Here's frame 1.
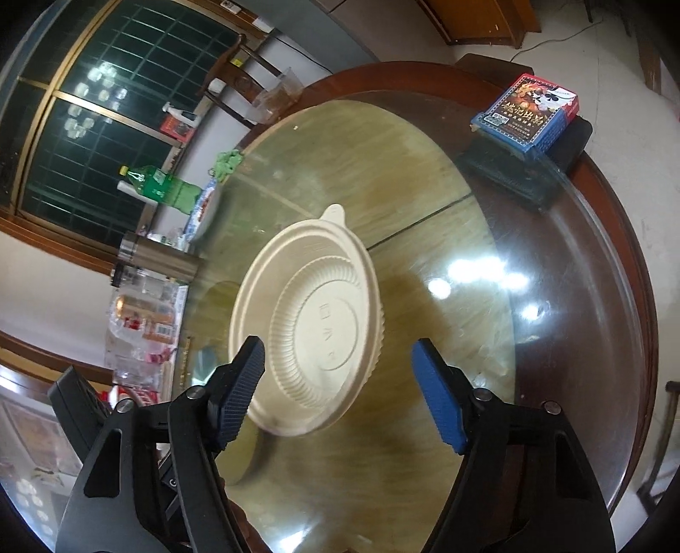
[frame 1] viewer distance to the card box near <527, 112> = 0.137 m.
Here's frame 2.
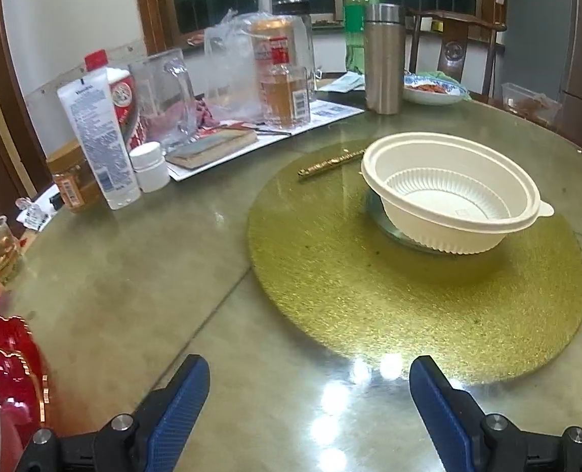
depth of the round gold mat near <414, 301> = 0.190 m.
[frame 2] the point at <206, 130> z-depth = 0.479 m.
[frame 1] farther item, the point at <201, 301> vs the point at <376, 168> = The point at <201, 301>.
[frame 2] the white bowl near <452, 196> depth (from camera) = 0.263 m.
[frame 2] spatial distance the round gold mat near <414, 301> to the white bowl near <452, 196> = 0.130 m.
